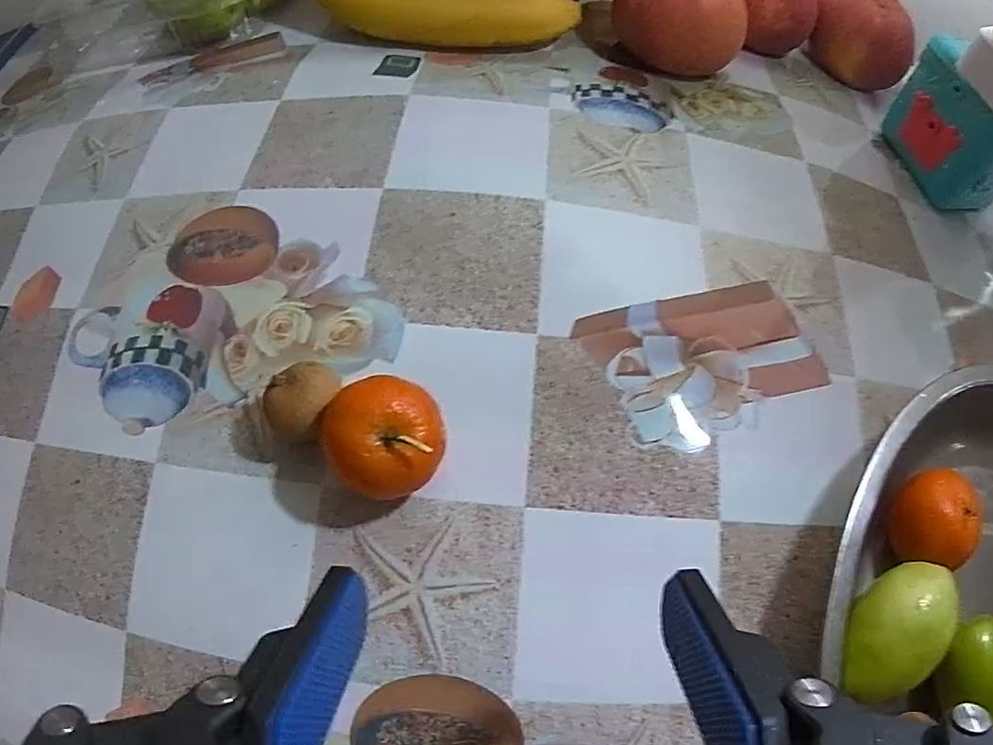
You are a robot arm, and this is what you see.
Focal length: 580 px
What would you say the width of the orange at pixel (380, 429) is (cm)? 3.5 cm
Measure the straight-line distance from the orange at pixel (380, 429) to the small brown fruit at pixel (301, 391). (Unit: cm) 3.2 cm
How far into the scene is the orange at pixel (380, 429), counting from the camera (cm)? 16.1 cm
